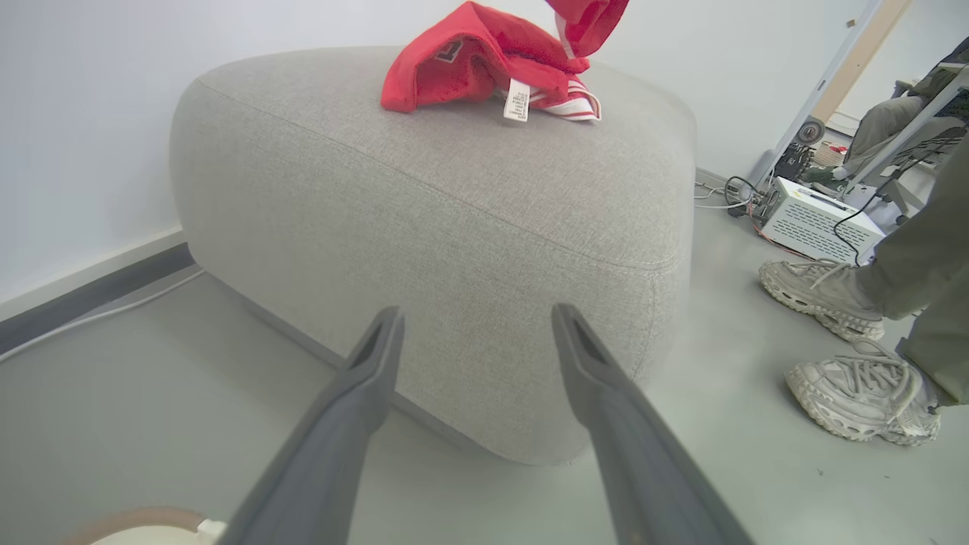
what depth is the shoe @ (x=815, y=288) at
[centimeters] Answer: 89.6 centimeters
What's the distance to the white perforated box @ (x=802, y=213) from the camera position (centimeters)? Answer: 114.2 centimeters
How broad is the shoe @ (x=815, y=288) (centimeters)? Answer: 13.9 centimeters
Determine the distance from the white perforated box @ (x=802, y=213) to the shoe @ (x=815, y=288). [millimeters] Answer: 389 millimeters
